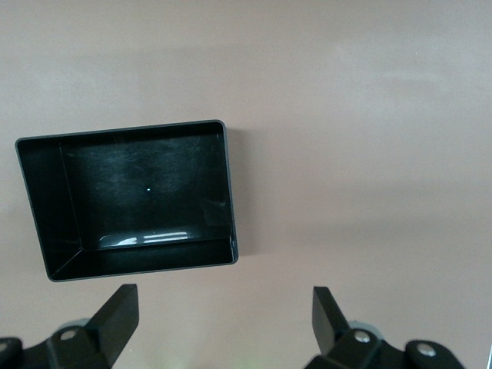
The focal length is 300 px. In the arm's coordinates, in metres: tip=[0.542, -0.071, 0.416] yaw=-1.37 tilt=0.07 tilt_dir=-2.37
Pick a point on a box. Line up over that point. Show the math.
Box: at (124, 131)
Spot straight below the gripper: (232, 187)
Error right in the image ≈ -0.168 m
Error up in the image ≈ 0.094 m
Image right, in the arm's axes = (cos(yaw), sin(yaw)) = (cos(-1.37), sin(-1.37)) = (0.199, -0.980)
Image up, in the arm's axes = (-sin(yaw), cos(yaw)) = (0.980, 0.199)
Move = error right × image right + error up × image up = -0.168 × (0.199, -0.980) + 0.094 × (0.980, 0.199) = (0.059, 0.183) m
Goal = tip + move = (0.542, -0.071) + (0.059, 0.183) = (0.601, 0.112) m
Distance to move = √(0.059² + 0.183²) = 0.192 m
Lined up already (within 0.02 m)? 0.192 ≥ 0.02, so no
